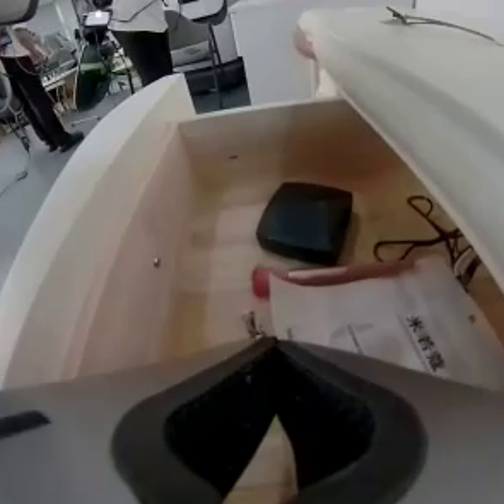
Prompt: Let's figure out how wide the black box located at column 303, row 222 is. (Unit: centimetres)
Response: 6.8 centimetres

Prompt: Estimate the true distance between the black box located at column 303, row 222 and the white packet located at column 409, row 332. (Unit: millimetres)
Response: 105 millimetres

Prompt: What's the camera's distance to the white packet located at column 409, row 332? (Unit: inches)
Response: 5.6 inches

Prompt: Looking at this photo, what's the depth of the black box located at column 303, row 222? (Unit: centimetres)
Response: 19.4 centimetres

